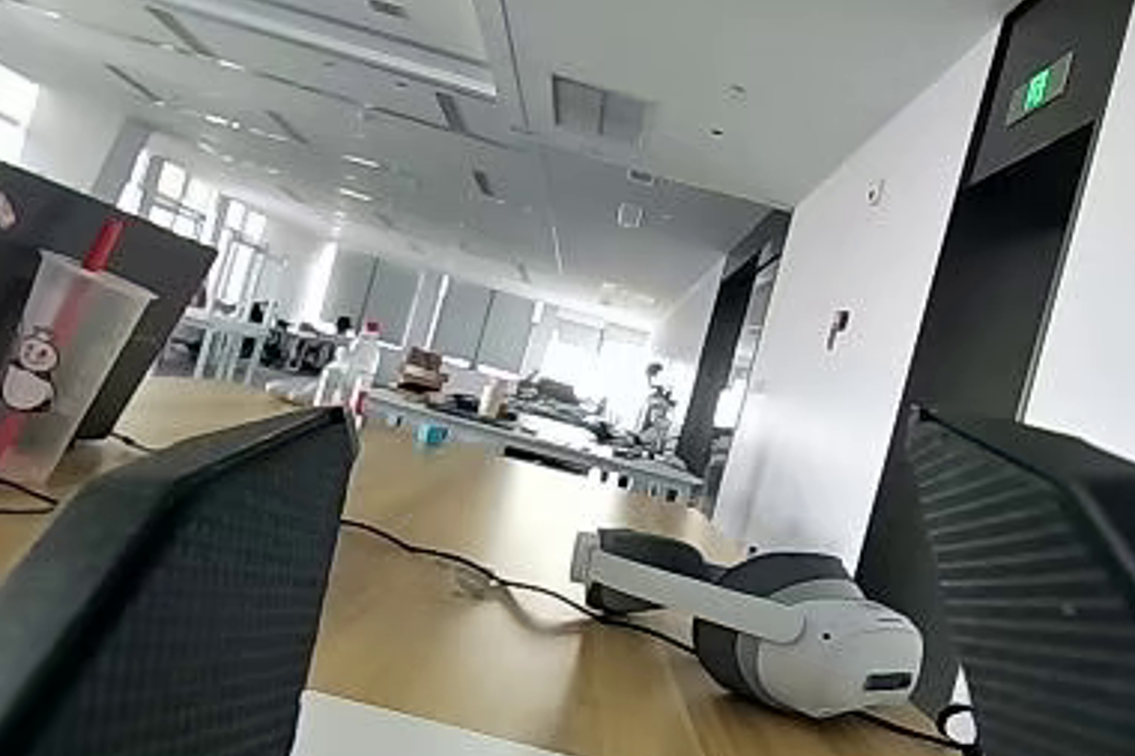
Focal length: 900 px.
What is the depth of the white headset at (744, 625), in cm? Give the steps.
True span ≈ 9.7 cm
Endpoints: (737, 695), (753, 555)
Span in the image = √((753 - 737)² + (695 - 555)²) = 141 px
Distance from the camera = focal length · true span / span in the image = 900 · 9.7 / 141 = 61.9 cm
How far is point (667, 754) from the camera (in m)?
0.496
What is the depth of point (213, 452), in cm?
7.9
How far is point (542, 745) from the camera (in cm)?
46.6
